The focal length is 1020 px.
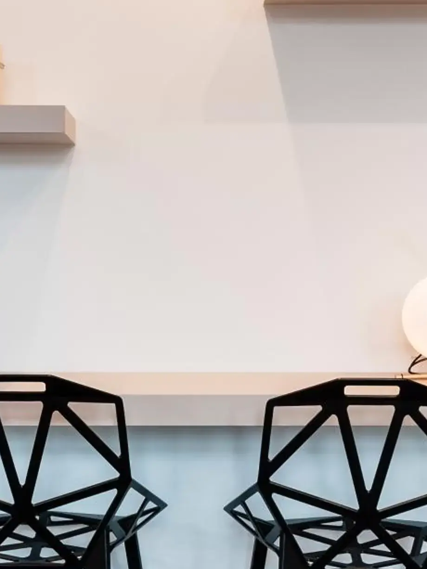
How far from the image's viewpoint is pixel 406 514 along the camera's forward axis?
2.88m

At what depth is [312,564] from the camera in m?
2.08

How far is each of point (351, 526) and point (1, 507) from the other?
27.9 inches

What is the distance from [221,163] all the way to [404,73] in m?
0.54

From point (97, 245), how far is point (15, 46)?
57 cm

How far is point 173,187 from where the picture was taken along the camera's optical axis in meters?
2.66

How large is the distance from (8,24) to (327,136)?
2.93 ft

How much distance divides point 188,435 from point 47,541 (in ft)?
2.19

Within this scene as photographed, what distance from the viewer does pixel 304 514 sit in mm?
2721

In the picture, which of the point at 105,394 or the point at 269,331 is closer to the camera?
the point at 105,394

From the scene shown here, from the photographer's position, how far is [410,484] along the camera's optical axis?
8.89 feet

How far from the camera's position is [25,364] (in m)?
2.67

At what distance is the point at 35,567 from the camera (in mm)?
2062

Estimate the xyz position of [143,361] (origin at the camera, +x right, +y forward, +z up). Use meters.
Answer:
(-0.18, 2.68, -0.20)

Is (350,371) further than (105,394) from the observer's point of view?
Yes

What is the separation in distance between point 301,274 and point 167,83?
2.01 feet

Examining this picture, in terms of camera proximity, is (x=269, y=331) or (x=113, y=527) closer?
(x=113, y=527)

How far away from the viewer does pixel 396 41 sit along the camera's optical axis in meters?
2.65

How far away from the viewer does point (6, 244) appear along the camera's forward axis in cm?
266

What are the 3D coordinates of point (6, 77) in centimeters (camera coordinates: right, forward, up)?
(-54, 262, 54)

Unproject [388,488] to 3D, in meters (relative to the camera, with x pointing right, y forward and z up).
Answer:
(0.46, 2.71, -0.53)
